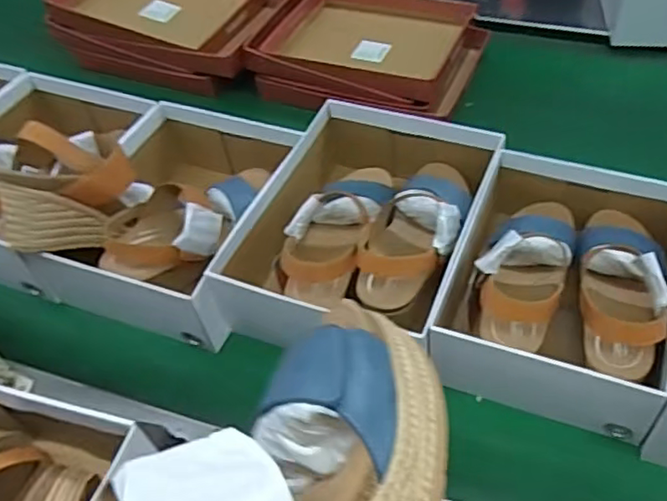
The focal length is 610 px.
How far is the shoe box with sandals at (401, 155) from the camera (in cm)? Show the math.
Edges: (380, 109), (285, 345)
True span ≈ 29.6 cm
Span in pixels = √((380 - 285)² + (345 - 109)²) = 254 px
Distance = focal length · true span / span in pixels = 610 · 29.6 / 254 = 71.1 cm
